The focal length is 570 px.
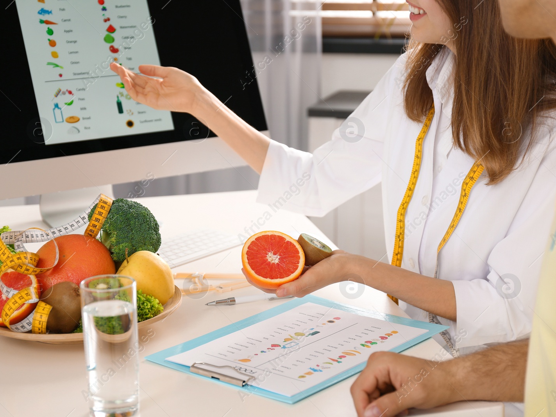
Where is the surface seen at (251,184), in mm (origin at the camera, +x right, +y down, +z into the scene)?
(-138, -124, 2900)

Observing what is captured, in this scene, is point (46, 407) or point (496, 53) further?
point (496, 53)

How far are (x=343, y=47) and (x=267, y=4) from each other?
17.9 inches

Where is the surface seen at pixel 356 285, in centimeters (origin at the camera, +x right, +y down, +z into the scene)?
(16, 15, 112)

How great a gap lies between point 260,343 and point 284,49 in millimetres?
2178

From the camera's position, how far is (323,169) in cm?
156

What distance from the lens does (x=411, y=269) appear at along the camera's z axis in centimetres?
128

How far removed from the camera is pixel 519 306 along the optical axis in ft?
3.39

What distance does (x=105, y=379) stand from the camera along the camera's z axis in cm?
68

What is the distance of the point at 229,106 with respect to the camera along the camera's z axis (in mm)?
1456

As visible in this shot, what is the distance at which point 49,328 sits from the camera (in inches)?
33.1

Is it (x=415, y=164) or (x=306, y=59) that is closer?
(x=415, y=164)

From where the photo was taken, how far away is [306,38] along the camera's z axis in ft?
9.23

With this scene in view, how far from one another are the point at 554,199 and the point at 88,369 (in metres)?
0.85

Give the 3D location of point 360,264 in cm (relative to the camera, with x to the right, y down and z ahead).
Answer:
(15, 10, 104)

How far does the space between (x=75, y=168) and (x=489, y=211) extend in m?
0.87

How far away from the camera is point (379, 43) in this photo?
279cm

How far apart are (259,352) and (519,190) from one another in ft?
2.03

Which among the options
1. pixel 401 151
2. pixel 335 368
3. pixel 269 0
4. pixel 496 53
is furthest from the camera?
pixel 269 0

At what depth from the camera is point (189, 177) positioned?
114 inches

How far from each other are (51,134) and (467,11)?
90 cm

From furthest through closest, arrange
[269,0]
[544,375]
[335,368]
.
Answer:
[269,0] → [335,368] → [544,375]

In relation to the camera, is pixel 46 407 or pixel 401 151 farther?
pixel 401 151
